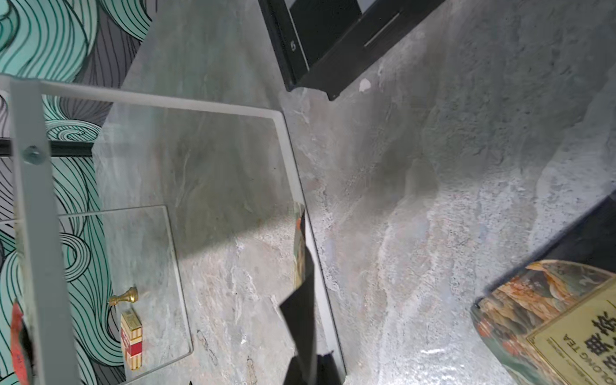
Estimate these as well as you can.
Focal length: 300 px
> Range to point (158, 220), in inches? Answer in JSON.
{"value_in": 17.4}
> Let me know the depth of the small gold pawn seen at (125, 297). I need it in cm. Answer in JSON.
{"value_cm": 56.6}
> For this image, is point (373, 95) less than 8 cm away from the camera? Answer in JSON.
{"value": false}
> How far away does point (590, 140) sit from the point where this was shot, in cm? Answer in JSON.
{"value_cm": 12.1}
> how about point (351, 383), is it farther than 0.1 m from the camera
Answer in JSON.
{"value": true}
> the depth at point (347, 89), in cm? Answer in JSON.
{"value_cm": 19.8}
